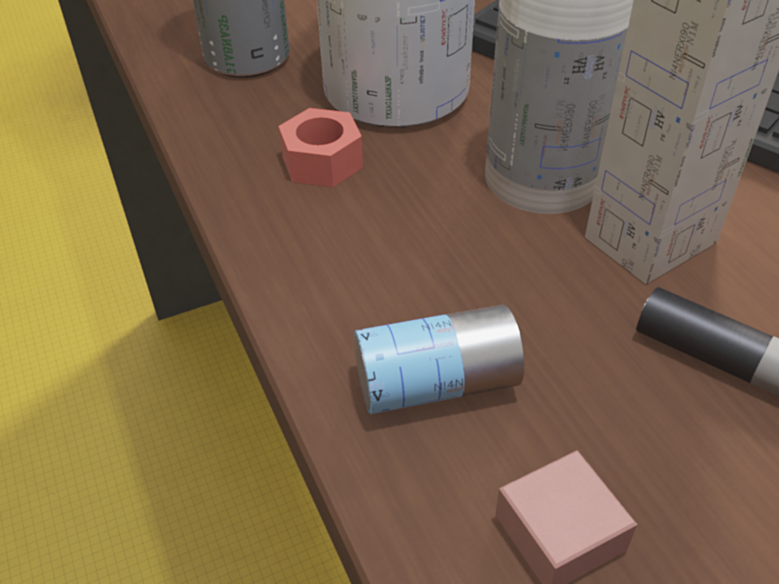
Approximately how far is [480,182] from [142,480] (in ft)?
2.54

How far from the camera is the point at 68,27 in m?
0.91

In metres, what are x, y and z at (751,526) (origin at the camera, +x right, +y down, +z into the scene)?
(0.129, 0.083, 0.300)

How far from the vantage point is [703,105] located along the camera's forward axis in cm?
31.8

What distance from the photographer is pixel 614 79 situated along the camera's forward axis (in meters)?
0.38

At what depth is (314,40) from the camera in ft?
1.77

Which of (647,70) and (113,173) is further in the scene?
(113,173)

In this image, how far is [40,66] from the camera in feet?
5.75

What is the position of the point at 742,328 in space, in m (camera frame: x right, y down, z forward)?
(0.141, 0.015, 0.337)

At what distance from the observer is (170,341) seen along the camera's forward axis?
1.22 metres

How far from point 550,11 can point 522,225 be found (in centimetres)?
10.7

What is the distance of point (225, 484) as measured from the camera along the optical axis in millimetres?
1052

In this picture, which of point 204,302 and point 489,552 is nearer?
point 489,552

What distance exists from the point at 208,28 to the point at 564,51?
22.9cm

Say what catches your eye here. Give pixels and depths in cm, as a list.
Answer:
- nut (321,158): 42.4 cm

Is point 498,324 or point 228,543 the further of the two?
point 228,543

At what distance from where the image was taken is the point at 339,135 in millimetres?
448

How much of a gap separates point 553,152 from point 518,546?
186mm
